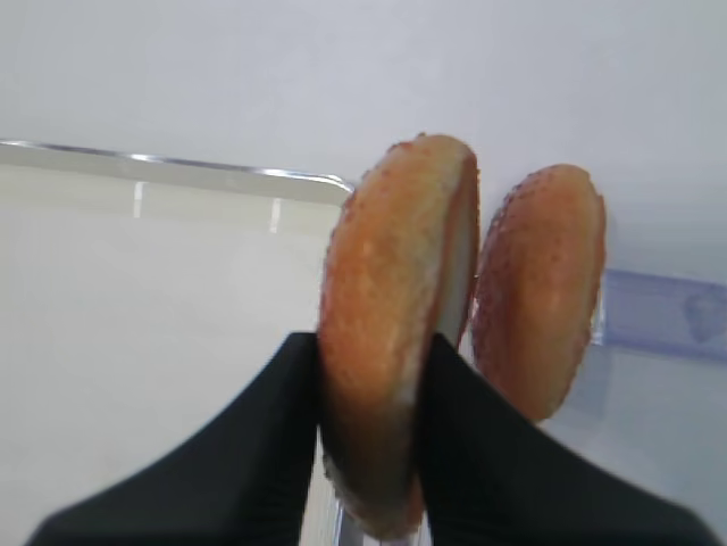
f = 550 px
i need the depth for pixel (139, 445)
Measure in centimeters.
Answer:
29.3
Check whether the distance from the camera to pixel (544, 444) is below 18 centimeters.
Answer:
Yes
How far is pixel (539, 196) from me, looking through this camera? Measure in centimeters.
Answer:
18.0
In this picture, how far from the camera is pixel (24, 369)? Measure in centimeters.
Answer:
30.8
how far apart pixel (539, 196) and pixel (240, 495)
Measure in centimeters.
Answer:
14.5
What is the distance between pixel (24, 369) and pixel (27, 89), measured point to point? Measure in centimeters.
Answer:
15.5
